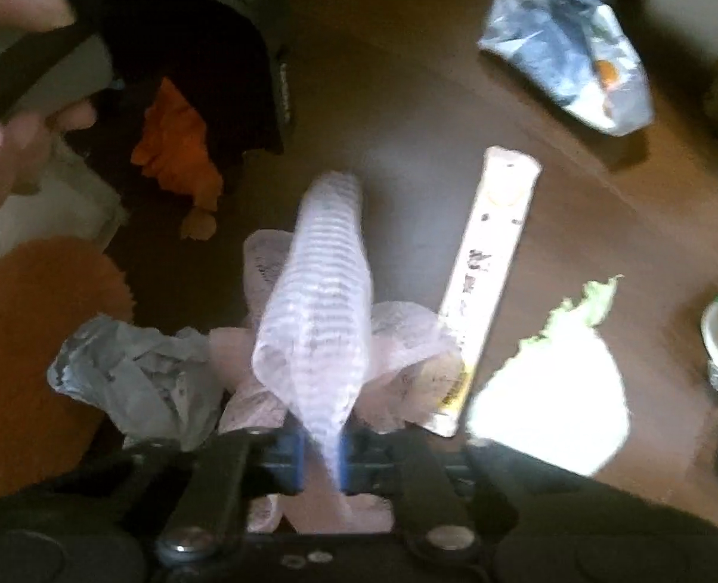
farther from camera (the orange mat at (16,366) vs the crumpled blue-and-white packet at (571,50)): The crumpled blue-and-white packet
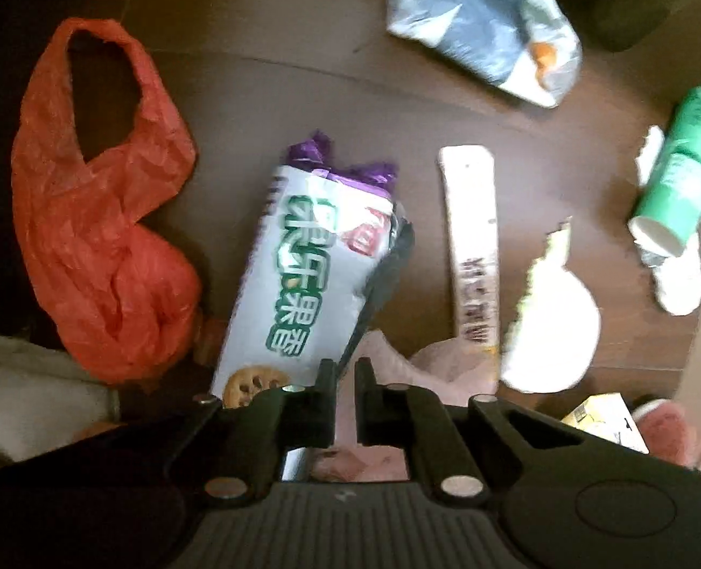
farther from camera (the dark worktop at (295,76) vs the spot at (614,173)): The spot at (614,173)
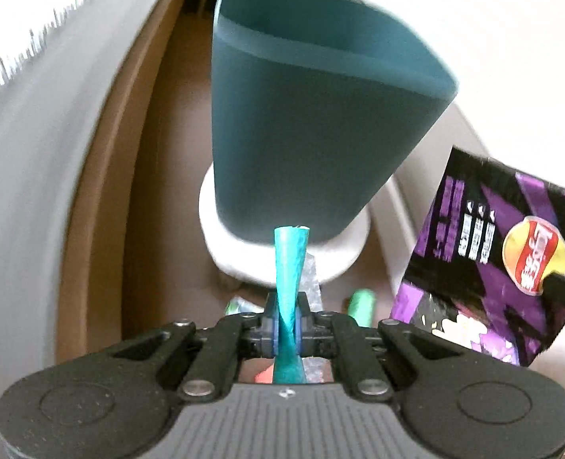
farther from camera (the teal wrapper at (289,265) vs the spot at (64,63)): The spot at (64,63)
